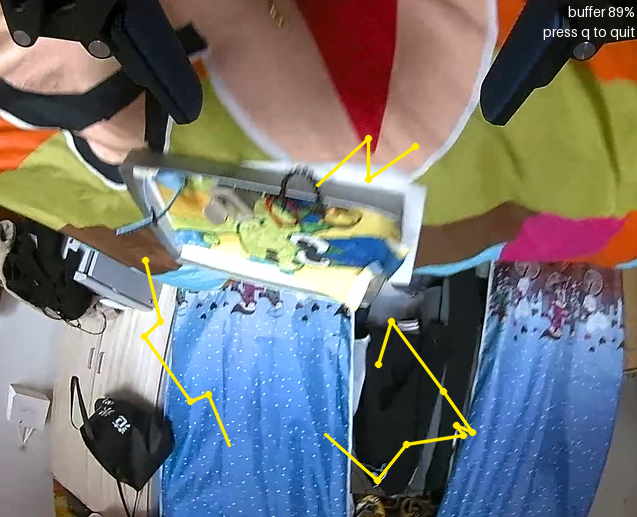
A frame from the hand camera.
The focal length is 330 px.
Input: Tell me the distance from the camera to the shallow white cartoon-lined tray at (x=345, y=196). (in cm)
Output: 32.1
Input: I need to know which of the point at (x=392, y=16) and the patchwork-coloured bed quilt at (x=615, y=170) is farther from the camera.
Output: patchwork-coloured bed quilt at (x=615, y=170)
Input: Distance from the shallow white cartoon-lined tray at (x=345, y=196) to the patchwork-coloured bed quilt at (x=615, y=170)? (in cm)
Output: 33.3
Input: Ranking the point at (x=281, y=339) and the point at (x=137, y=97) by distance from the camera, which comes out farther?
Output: point at (x=281, y=339)
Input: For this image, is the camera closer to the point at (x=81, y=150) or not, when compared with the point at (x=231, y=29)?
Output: No
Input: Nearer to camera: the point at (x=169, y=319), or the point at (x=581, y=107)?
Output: point at (x=581, y=107)
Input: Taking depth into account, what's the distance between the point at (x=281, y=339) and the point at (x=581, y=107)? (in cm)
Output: 102.4
